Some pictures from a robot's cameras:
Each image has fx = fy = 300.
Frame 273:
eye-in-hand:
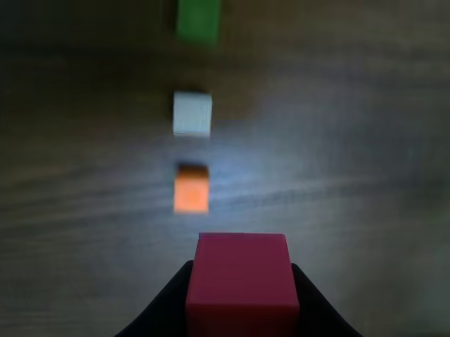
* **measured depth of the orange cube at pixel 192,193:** 22 cm.
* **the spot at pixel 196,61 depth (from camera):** 22 cm.
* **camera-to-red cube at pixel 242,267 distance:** 8 cm.
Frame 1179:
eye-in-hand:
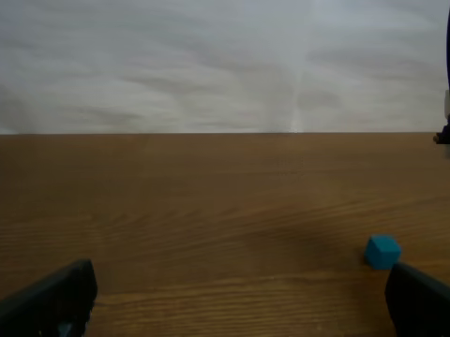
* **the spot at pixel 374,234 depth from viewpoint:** 39 cm.
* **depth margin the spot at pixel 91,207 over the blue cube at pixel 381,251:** 8 cm.
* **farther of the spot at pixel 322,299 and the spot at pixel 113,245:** The spot at pixel 113,245.
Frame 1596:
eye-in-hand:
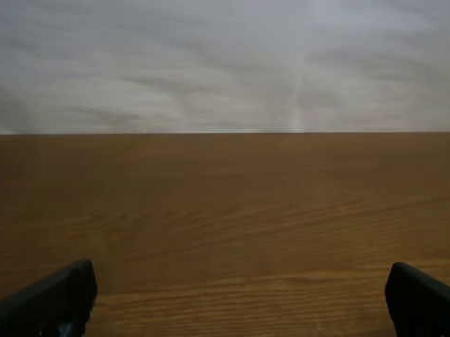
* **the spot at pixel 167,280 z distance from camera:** 31 cm.
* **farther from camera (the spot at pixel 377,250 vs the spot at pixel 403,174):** The spot at pixel 403,174.
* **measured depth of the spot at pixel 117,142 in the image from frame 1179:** 58 cm.
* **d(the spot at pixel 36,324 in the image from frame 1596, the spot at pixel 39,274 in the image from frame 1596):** 28 cm.
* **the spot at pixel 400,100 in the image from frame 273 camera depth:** 24 cm.
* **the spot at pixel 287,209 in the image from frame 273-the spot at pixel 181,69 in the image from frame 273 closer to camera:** The spot at pixel 181,69 in the image from frame 273.
